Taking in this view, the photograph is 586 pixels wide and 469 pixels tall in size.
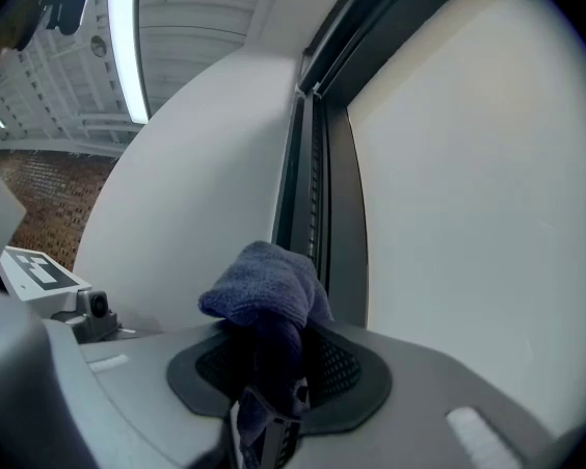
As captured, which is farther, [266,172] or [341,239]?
[266,172]

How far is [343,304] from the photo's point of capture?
144 mm

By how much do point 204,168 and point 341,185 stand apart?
0.671 feet

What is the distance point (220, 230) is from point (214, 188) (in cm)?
6.7

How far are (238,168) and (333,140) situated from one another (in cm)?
15.5

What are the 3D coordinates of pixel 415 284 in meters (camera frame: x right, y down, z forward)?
(0.108, 0.042, 0.116)

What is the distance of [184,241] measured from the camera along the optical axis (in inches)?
7.02

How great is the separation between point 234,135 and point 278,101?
0.209 m

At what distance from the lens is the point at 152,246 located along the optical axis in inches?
6.16

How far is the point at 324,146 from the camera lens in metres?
0.200

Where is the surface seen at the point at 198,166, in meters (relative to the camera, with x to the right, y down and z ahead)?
(-0.146, -0.108, 0.213)

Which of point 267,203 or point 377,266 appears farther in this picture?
point 267,203

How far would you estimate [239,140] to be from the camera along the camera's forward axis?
10.20 inches

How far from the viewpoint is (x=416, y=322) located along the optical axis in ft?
0.337

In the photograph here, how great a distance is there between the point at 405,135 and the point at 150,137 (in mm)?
383

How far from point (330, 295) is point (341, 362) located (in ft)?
0.266

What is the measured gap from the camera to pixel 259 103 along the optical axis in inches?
12.51

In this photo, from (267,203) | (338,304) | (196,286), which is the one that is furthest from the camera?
(267,203)

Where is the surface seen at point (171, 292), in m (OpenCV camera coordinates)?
(-0.147, 0.070, 0.153)

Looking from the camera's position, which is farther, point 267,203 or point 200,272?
point 267,203

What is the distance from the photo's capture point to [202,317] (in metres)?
0.159

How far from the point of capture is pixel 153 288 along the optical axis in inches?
5.63

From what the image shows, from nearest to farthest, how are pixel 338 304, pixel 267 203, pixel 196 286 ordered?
1. pixel 338 304
2. pixel 196 286
3. pixel 267 203
